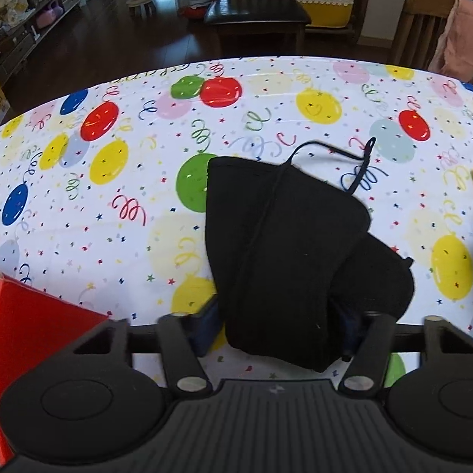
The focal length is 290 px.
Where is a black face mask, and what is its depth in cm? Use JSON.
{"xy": [298, 268], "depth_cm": 13.6}
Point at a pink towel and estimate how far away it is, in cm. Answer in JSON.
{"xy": [463, 43], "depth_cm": 54.7}
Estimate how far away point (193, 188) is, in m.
0.195
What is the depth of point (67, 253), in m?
0.170
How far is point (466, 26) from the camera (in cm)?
49.4
